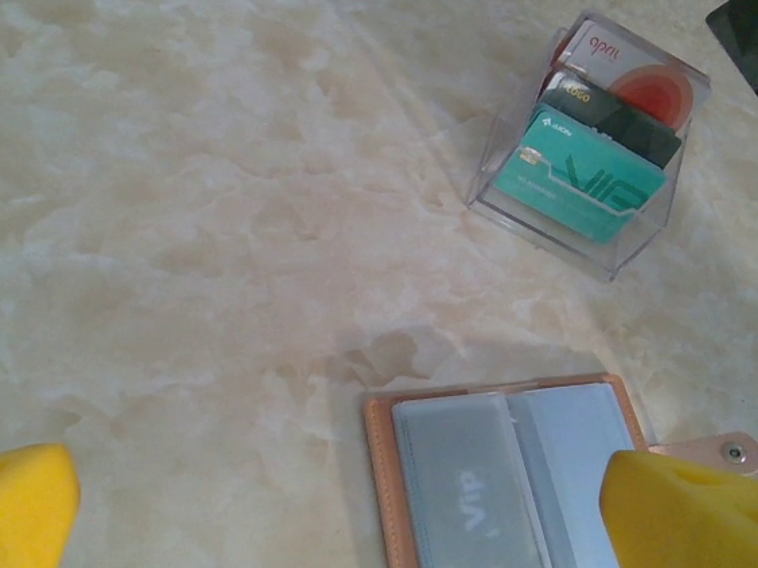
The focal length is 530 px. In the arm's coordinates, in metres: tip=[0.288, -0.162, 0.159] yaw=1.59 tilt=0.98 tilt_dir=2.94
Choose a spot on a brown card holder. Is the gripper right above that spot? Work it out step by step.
Brown card holder: at (715, 449)
Where the gripper would land: (226, 523)
Offset right in the picture ≈ 0.257 m
Offset up in the picture ≈ 0.041 m
Picture right, in the arm's axes = (cos(yaw), sin(yaw)) = (cos(1.59), sin(1.59)) = (-0.019, 1.000)
Picture up, in the arm's axes = (-sin(yaw), cos(yaw)) = (-1.000, -0.019)
Move = offset right × picture right + offset up × picture up = 0.257 × (-0.019, 1.000) + 0.041 × (-1.000, -0.019) = (-0.046, 0.256) m
Target = tip + move = (0.288, -0.162) + (-0.046, 0.256) = (0.242, 0.094) m
Distance to move = √((-0.046)² + 0.256²) = 0.260 m
Lined up (within 0.02 m)? 0.260 ≥ 0.02, so no
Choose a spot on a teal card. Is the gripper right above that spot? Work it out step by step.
Teal card: at (573, 173)
Where the gripper would land: (226, 523)
Offset right in the picture ≈ 0.182 m
Offset up in the picture ≈ 0.195 m
Picture right, in the arm's axes = (cos(yaw), sin(yaw)) = (cos(1.59), sin(1.59)) = (-0.019, 1.000)
Picture up, in the arm's axes = (-sin(yaw), cos(yaw)) = (-1.000, -0.019)
Move = offset right × picture right + offset up × picture up = 0.182 × (-0.019, 1.000) + 0.195 × (-1.000, -0.019) = (-0.198, 0.178) m
Target = tip + move = (0.288, -0.162) + (-0.198, 0.178) = (0.090, 0.016) m
Distance to move = √((-0.198)² + 0.178²) = 0.266 m
Lined up (within 0.02 m)? 0.266 ≥ 0.02, so no
